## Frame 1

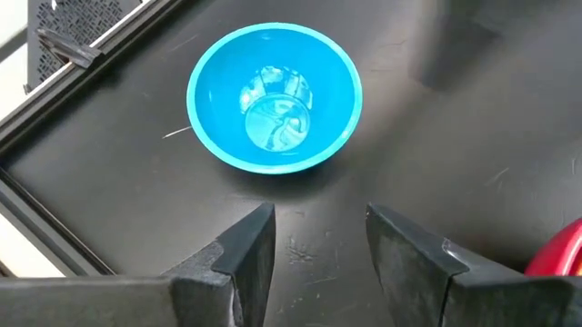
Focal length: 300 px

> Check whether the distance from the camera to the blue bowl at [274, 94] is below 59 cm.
Yes
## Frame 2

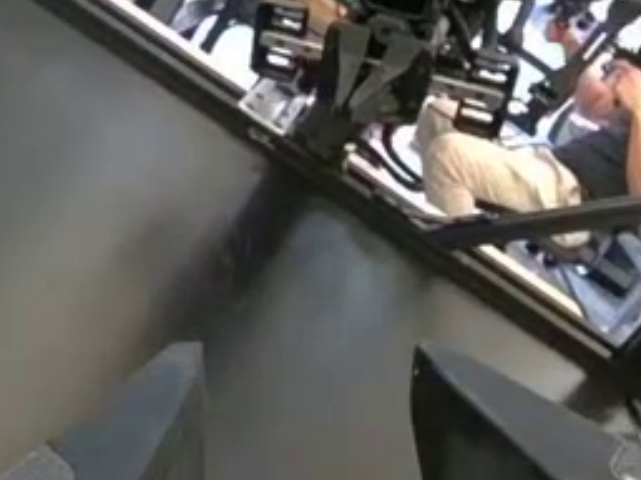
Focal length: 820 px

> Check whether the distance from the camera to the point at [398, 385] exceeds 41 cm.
Yes
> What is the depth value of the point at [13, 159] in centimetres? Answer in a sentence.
The point at [13, 159] has a depth from the camera of 49.2 cm.
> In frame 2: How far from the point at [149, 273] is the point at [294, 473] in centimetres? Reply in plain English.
Straight-line distance, the point at [294, 473] to the point at [149, 273]: 15.3 cm.
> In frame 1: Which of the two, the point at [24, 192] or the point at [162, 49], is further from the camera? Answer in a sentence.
As for the point at [24, 192] and the point at [162, 49], the farther away is the point at [162, 49].
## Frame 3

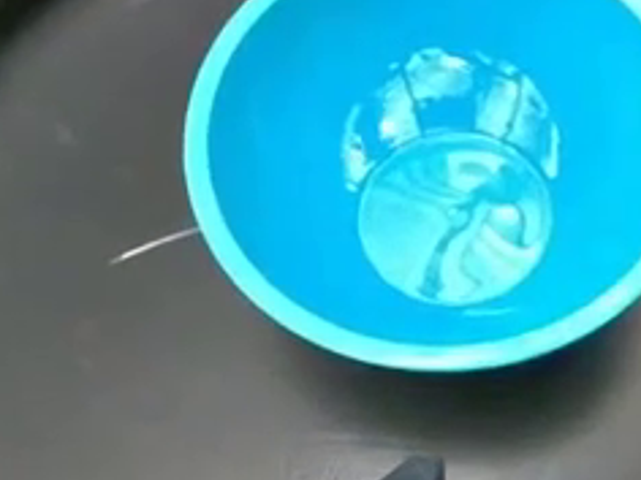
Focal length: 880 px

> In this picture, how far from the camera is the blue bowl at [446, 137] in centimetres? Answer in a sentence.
Along the camera's viewing axis, the blue bowl at [446, 137] is 33.8 cm out.
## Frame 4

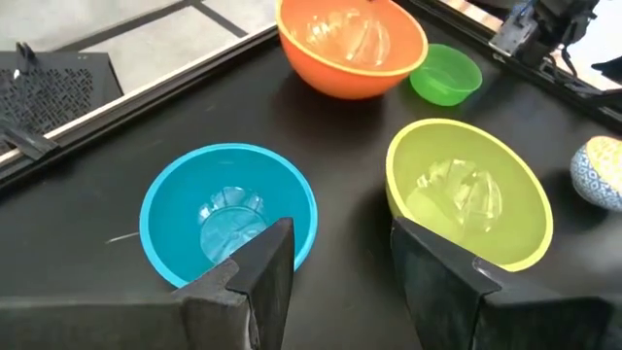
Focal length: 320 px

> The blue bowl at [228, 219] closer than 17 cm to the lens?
No
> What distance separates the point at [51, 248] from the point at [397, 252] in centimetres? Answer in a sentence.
The straight-line distance between the point at [51, 248] and the point at [397, 252] is 35.4 cm.
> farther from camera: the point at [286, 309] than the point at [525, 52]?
No
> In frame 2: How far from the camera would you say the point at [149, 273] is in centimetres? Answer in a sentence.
From where the picture was taken, the point at [149, 273] is about 47.7 cm away.
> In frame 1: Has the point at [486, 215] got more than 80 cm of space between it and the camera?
No
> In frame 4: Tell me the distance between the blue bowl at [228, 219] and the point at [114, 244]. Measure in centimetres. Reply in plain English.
Straight-line distance, the blue bowl at [228, 219] to the point at [114, 244]: 11.7 cm.
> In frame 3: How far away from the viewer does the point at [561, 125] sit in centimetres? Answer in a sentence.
By my estimate, the point at [561, 125] is 31.6 cm from the camera.
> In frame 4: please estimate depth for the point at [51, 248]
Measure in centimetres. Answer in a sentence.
The camera sees the point at [51, 248] at a depth of 30.5 cm.
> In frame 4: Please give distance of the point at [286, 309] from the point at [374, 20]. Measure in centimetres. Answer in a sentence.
The vector from the point at [286, 309] to the point at [374, 20] has a length of 55.5 cm.
